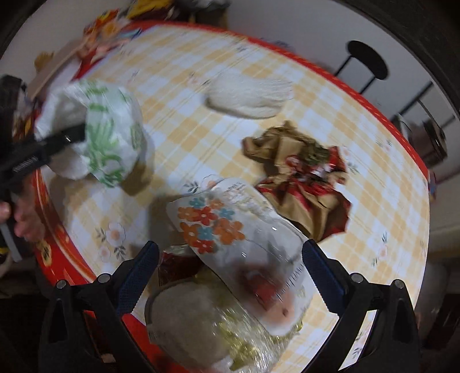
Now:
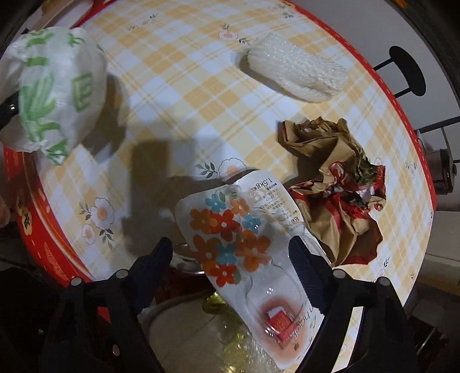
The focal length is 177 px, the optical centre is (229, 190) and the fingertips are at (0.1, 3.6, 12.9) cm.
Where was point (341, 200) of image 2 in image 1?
[301, 184]
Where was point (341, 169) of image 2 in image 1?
[296, 159]
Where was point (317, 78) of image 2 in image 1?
[263, 97]
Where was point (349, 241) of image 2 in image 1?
[319, 215]
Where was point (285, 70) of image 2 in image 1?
[237, 98]
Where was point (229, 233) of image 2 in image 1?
[208, 220]
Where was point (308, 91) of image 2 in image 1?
[260, 109]
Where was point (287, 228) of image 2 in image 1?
[258, 215]
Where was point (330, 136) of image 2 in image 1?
[275, 136]
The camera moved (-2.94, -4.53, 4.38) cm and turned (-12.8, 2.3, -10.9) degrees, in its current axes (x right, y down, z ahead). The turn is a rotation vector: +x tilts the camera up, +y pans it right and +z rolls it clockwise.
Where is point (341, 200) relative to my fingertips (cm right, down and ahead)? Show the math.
Same point in image 1: (301, 184)
Lens distortion: too large to triangulate
Depth ≈ 15.1 cm
Right of the camera ≈ 11.2 cm
Down from the camera ≈ 1.0 cm
Offset = (right, down, depth) − fingertips = (11.2, 1.0, 15.1) − (0.1, 3.6, 12.9) = (11.1, -2.6, 2.2) cm
Would closing now pinch that exact spot? no
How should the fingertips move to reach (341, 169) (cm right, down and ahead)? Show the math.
Same point in image 1: (296, 159)
Lens distortion: too large to triangulate
Depth ≈ 14.9 cm
Right of the camera ≈ 11.1 cm
Down from the camera ≈ -2.2 cm
Offset = (right, down, depth) − fingertips = (11.1, -2.2, 14.9) − (0.1, 3.6, 12.9) = (11.0, -5.8, 2.0) cm
Would closing now pinch that exact spot? no
